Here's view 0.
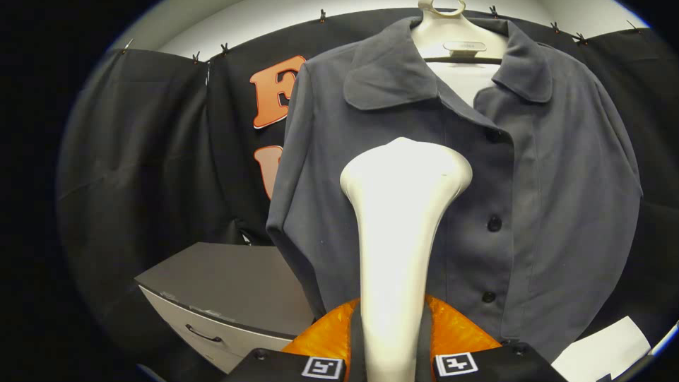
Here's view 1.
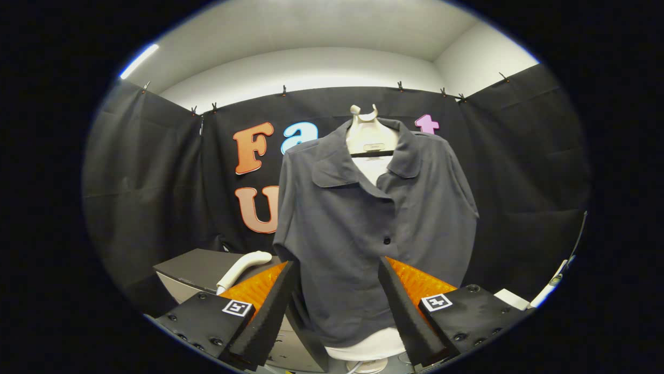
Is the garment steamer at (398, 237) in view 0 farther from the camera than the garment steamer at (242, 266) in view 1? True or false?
False
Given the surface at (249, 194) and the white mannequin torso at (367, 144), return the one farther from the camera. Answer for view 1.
surface at (249, 194)
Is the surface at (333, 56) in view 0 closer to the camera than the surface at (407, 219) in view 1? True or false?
True
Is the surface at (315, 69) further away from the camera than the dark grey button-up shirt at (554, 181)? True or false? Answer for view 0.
True
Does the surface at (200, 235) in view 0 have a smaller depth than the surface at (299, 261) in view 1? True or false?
False
